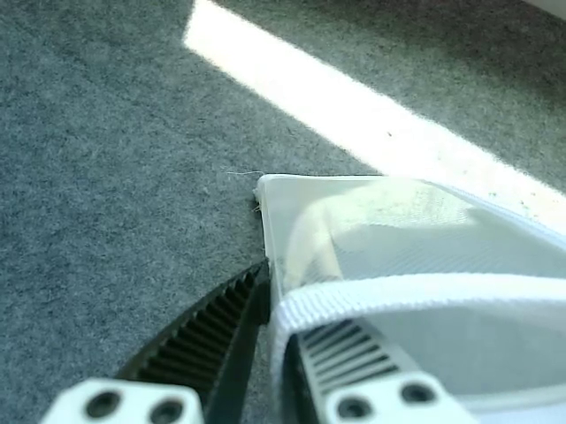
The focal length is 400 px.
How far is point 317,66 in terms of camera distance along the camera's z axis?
13.46 inches

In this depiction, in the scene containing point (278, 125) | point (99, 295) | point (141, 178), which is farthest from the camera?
point (278, 125)

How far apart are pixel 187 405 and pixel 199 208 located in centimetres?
22.4

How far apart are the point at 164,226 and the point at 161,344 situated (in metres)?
0.20

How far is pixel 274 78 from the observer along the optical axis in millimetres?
335

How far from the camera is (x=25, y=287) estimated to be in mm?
262

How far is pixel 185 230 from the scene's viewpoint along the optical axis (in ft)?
0.92

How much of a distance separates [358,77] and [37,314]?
29.6cm

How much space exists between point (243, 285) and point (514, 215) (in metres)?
0.23

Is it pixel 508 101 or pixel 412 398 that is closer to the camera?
pixel 412 398

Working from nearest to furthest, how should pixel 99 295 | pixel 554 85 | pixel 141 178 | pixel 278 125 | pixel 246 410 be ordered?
1. pixel 246 410
2. pixel 99 295
3. pixel 141 178
4. pixel 278 125
5. pixel 554 85

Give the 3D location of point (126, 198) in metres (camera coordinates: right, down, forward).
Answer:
(-0.112, -0.009, 0.288)

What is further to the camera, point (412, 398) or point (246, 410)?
point (246, 410)

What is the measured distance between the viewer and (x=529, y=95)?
13.35 inches

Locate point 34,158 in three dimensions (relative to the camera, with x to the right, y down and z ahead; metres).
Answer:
(-0.183, -0.039, 0.297)

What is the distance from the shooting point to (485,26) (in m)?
0.37

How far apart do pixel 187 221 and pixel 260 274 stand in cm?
16.0

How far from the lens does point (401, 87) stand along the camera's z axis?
33.7cm

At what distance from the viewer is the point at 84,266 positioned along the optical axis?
26.8 centimetres

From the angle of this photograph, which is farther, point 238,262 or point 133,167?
point 133,167

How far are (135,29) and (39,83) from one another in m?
0.09

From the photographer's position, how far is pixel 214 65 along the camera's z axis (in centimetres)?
33.7

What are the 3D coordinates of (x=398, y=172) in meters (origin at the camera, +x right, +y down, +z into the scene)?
(0.089, -0.029, 0.306)
